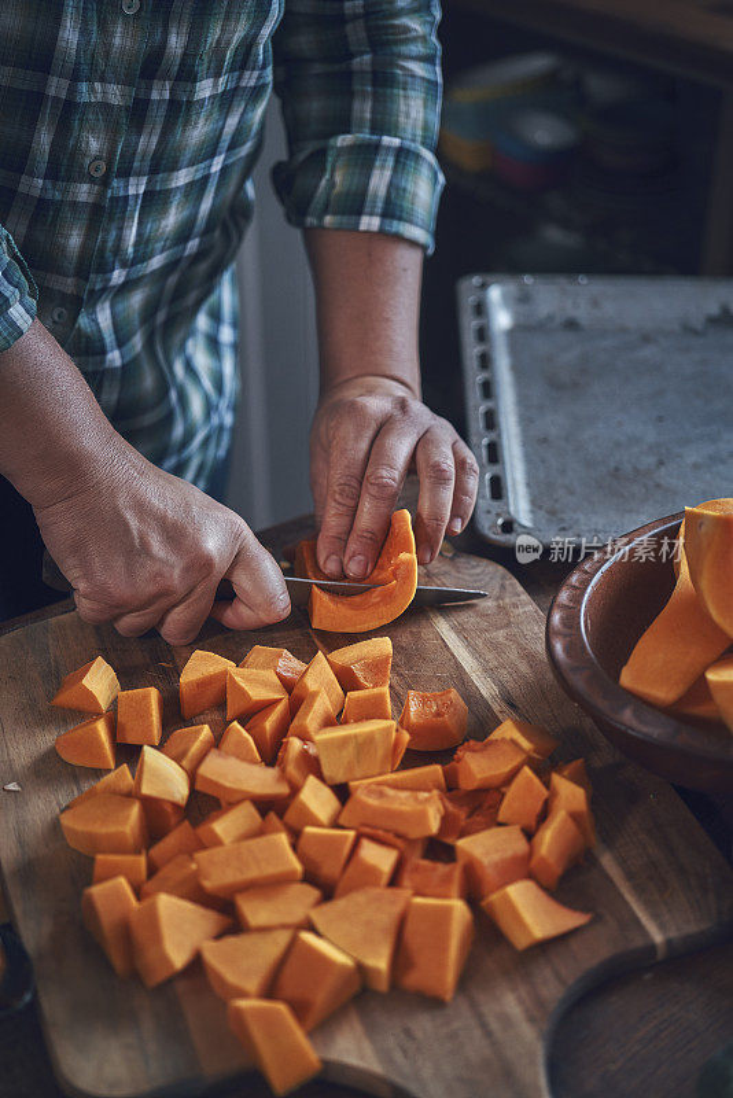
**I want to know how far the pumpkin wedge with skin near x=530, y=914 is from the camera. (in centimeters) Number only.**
60

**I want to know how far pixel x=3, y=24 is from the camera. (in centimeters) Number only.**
69

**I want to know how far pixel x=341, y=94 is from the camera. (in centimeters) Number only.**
85

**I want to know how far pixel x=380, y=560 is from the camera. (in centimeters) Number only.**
77

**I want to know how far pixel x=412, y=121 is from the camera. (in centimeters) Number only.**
85

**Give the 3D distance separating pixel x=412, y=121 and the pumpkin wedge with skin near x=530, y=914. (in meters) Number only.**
0.47

